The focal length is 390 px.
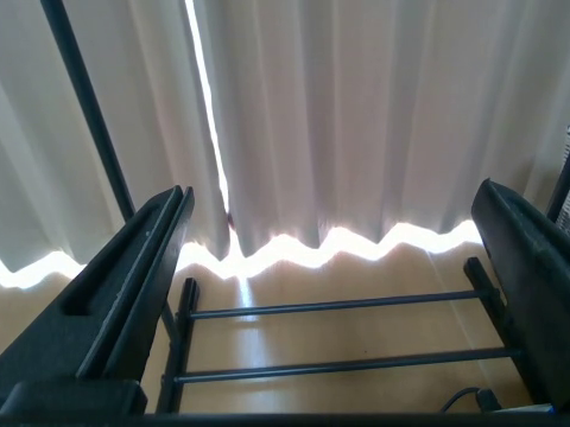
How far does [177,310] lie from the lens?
95.3 centimetres

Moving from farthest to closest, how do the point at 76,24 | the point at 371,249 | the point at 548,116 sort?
the point at 371,249 → the point at 548,116 → the point at 76,24

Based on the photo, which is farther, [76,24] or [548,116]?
[548,116]

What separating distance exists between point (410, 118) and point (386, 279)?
1.367ft

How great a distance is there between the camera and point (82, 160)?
922mm

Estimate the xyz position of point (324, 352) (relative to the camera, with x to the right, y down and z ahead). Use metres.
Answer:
(0.088, 0.308, 0.852)

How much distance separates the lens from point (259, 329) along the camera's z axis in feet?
2.99

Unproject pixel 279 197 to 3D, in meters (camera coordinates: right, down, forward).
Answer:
(-0.013, -0.043, 1.001)

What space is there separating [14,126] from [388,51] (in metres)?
0.82

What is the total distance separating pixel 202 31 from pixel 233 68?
91 millimetres

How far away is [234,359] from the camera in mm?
852

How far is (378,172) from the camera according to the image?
94.3 centimetres

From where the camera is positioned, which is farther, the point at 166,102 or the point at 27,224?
the point at 27,224

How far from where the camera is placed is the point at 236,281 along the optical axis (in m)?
1.04

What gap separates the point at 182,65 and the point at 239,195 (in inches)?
12.74

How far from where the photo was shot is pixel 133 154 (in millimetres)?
901

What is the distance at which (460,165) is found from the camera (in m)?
0.94

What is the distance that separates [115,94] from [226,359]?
61.3 centimetres

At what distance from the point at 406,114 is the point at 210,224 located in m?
0.55

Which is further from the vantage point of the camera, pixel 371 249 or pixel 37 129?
pixel 371 249

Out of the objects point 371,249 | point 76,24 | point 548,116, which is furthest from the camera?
point 371,249

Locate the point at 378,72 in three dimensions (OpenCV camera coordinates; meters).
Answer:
(0.196, -0.298, 0.805)

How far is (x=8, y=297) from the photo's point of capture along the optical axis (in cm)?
104.4
